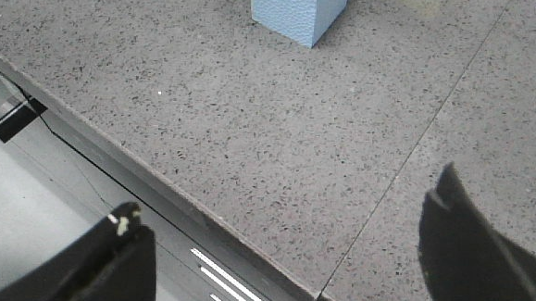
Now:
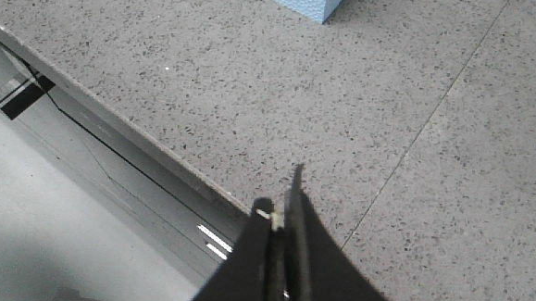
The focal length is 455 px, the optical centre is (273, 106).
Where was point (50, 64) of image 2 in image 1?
[43, 89]
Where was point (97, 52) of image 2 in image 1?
[90, 77]
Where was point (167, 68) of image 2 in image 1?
[159, 92]
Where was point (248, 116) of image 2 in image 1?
[240, 139]
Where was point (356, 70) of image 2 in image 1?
[347, 94]
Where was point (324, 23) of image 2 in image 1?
[314, 47]
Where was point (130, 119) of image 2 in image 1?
[122, 143]
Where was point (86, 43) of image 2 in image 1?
[79, 69]
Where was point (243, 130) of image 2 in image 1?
[234, 154]
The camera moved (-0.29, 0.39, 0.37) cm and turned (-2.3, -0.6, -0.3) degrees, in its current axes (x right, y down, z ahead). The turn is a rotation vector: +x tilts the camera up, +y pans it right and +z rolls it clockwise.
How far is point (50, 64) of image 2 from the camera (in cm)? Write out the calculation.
Match in image 1: (43, 89)
Lens distortion: small
Without the rotation = (43, 89) rotated by (2.3, 0.6, 0.3) degrees = (49, 70)
Disparity in y = 70 − 64 = 6 px, too small to triangulate
Depth by eye ≈ 34.5 cm
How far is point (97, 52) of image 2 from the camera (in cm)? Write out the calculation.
Match in image 1: (90, 77)
Lens distortion: small
Without the rotation = (90, 77) rotated by (2.3, 0.6, 0.3) degrees = (95, 58)
Disparity in y = 58 − 52 = 6 px, too small to triangulate
Depth by eye ≈ 35.1 cm
